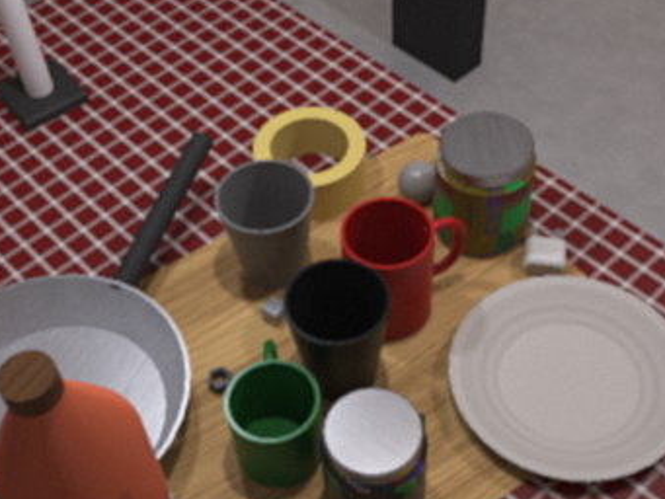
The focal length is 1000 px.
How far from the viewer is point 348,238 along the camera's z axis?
0.843 meters

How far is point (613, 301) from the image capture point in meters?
0.865

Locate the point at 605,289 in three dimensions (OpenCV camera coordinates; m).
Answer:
(0.237, 0.035, 0.870)

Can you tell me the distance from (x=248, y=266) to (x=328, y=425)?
0.222 m

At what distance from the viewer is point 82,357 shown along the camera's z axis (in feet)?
2.853

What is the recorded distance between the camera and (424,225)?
0.835m

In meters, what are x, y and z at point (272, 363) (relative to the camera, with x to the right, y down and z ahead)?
(-0.047, 0.088, 0.772)

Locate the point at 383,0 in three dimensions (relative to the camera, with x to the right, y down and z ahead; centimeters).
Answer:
(13.5, -66.3, 269.9)

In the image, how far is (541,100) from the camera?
242.2 cm

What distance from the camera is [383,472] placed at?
2.235ft

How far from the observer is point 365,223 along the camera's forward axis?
0.854 metres

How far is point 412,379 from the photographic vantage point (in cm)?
84.3

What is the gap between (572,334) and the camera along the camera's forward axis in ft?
2.818
